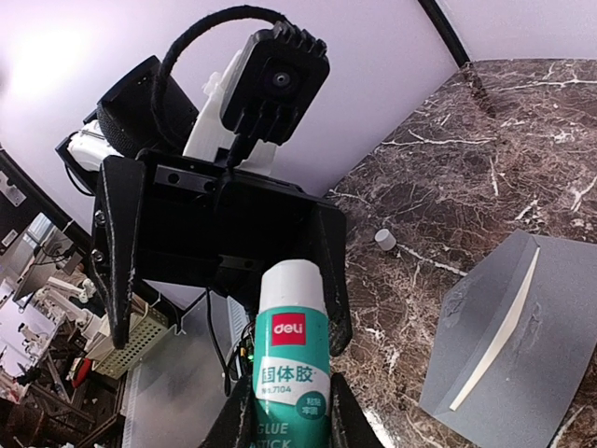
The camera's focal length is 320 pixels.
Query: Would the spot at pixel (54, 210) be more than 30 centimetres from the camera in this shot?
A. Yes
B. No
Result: A.
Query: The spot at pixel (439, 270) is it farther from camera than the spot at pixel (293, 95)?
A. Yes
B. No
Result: A.
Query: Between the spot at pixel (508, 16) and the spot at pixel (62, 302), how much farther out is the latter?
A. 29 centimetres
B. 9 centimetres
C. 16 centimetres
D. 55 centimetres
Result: D.
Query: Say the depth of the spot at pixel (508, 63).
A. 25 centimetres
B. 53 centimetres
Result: B.
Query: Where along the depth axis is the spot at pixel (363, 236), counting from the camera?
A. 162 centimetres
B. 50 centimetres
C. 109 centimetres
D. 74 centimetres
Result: B.
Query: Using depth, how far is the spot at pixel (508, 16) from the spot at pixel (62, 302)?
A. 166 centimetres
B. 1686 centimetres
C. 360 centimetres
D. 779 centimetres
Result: A.
